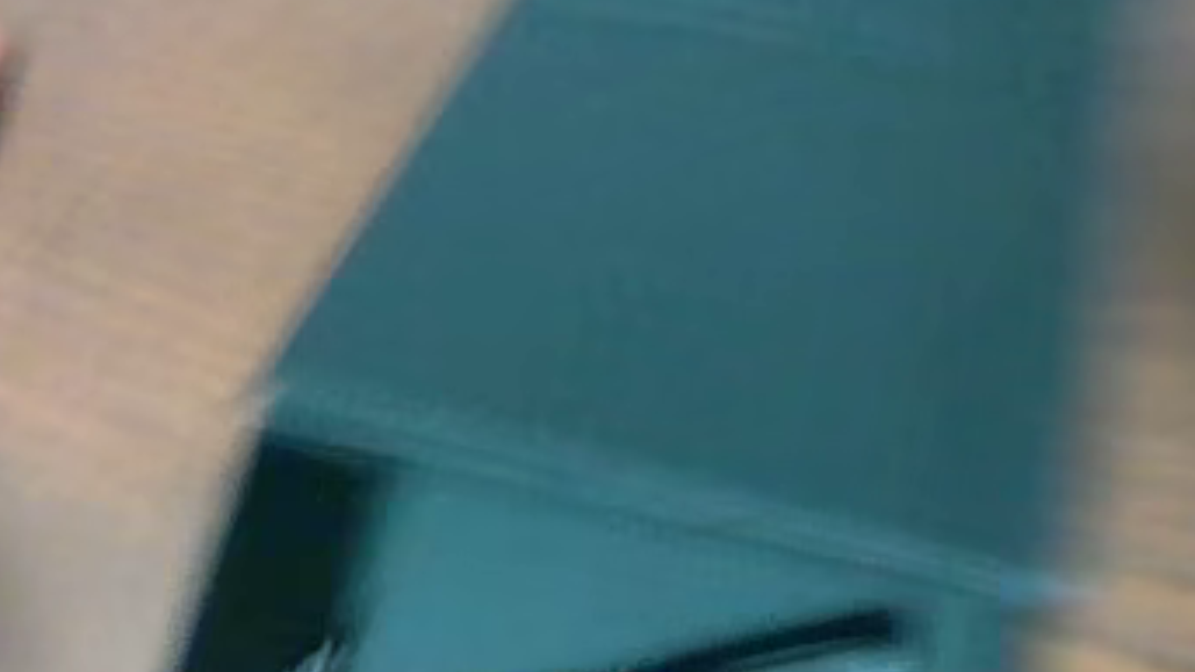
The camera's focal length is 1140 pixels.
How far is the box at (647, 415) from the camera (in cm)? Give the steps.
True span: about 19.7 cm
Edges: (306, 321), (1054, 529)
Span in the image = sqrt((1054 - 306)^2 + (529 - 321)^2) = 776 px
Distance = focal length * true span / span in the image = 1140 * 19.7 / 776 = 28.9 cm
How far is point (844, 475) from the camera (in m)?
0.28
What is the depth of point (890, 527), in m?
0.27
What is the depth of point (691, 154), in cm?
36.1
